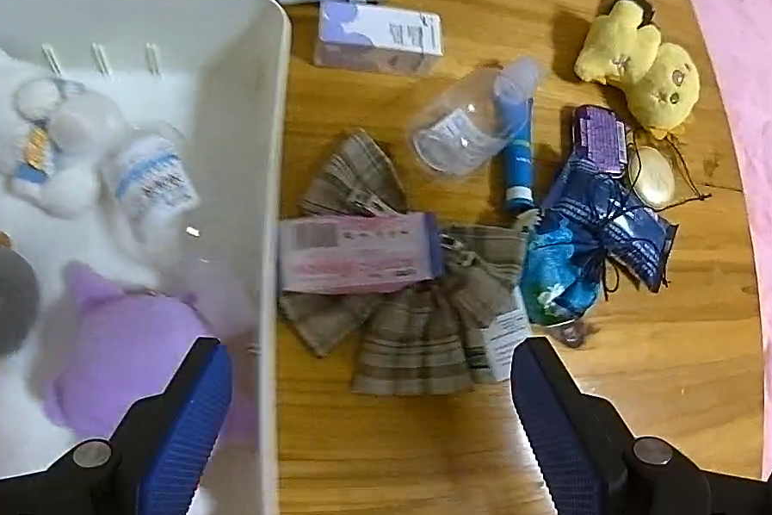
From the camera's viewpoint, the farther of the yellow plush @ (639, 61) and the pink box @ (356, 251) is the yellow plush.
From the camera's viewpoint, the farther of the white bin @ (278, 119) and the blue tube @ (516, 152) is the blue tube.
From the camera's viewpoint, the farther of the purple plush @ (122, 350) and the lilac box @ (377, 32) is the lilac box.
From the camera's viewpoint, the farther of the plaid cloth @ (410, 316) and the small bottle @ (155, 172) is the plaid cloth.
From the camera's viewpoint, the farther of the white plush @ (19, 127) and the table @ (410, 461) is the table.
